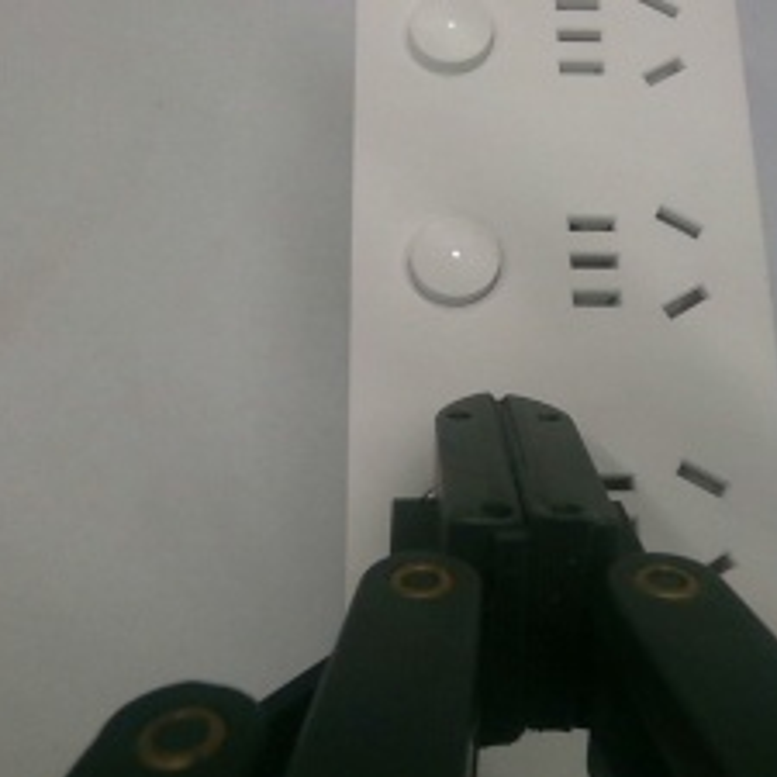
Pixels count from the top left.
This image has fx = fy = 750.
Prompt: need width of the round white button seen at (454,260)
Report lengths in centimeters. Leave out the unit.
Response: 1.4

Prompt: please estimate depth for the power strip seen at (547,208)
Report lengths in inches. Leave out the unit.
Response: 4.7

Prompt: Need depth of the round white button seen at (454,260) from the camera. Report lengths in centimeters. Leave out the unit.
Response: 11.6

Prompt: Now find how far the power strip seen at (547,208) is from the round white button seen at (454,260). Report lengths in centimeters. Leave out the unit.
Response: 1.8

